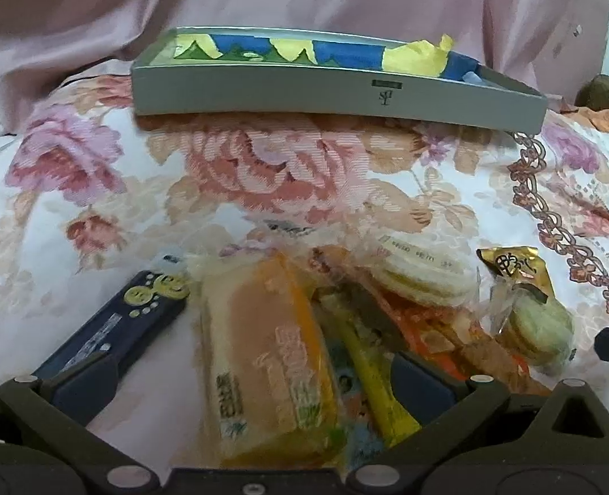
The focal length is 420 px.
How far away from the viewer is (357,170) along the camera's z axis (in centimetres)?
34.1

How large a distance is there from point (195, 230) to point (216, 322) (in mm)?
128

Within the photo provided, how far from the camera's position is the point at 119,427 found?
0.547ft

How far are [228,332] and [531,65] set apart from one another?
85.7 cm

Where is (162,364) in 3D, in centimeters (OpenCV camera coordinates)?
(-7.1, 6.0, 20.2)

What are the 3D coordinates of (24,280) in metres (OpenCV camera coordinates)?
(-0.178, 0.021, 0.228)

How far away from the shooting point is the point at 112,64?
394 millimetres

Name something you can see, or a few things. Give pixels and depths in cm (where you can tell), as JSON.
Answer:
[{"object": "clear-wrapped orange bread packet", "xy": [268, 360]}, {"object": "shallow grey rectangular tray", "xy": [340, 99], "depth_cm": 29.2}]

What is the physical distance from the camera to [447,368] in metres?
0.207

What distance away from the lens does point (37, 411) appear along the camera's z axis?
0.069 meters

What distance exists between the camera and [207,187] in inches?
12.38

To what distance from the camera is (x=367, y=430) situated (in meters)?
0.181

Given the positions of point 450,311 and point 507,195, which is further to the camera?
point 507,195

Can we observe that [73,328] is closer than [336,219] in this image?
Yes

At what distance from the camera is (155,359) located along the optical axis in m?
0.204

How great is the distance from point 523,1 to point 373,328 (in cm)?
70.9

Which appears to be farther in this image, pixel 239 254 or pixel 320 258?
pixel 239 254

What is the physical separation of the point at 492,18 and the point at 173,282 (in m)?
0.734
